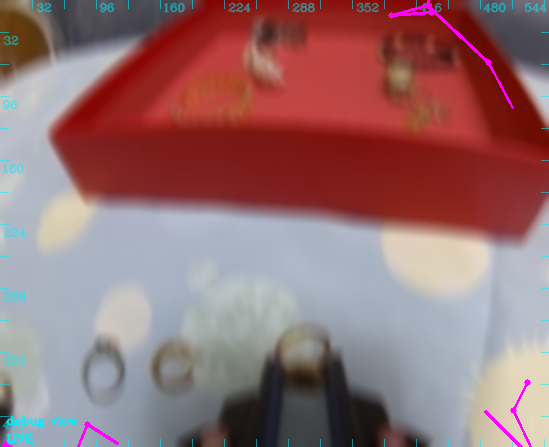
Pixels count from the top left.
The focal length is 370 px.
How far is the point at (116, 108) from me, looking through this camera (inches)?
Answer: 8.6
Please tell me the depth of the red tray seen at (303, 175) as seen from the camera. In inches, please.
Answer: 6.0
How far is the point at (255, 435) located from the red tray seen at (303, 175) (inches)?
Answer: 4.1
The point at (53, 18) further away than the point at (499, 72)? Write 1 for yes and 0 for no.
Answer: 1
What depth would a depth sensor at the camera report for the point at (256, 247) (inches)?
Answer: 6.4
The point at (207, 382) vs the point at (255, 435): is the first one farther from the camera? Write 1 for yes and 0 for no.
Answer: 1
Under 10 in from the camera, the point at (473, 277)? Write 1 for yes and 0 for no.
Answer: 1
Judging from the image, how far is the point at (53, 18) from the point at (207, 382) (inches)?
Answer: 50.1
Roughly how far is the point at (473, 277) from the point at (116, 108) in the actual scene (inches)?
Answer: 8.9
